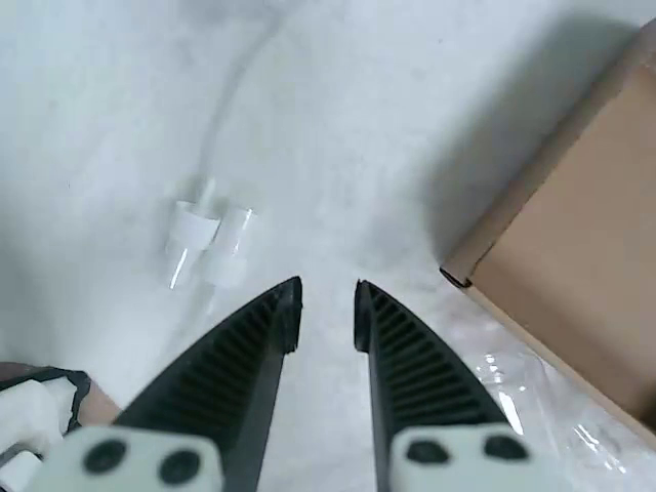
The range from the camera to the box @ (x=584, y=257) is 23.7 cm.
Of pixel (x=243, y=440) and pixel (x=66, y=419), the camera is closer to pixel (x=243, y=440).
From where the picture was taken, pixel (x=494, y=155) is about 24.5 cm away.
Seen from the camera, pixel (x=204, y=21) lies at a depth of 25.3 cm.
The actual distance between pixel (x=494, y=155) and the box @ (x=584, y=257) is close to 7.0 cm.
The picture puts pixel (x=209, y=305) at a depth of 25.9 cm.
Taking depth into account, pixel (x=187, y=68) and pixel (x=209, y=305) are 13.2 cm apart.
